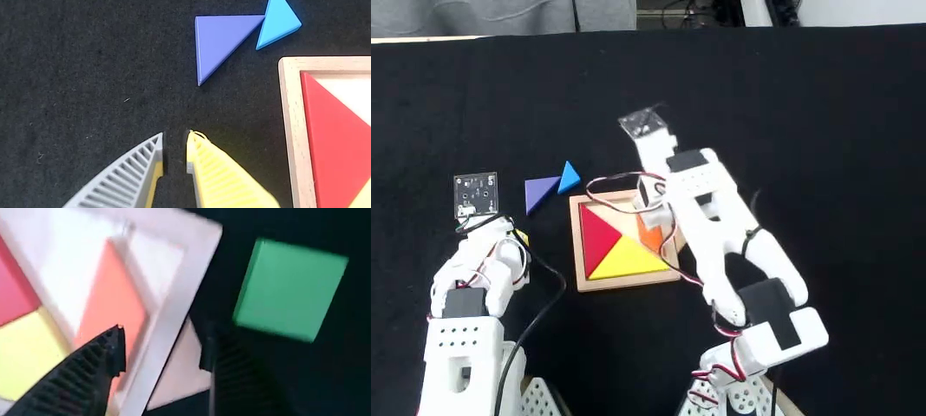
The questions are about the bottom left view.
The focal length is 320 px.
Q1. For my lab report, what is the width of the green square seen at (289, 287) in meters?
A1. 0.037 m

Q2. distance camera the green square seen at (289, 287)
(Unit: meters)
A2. 0.135 m

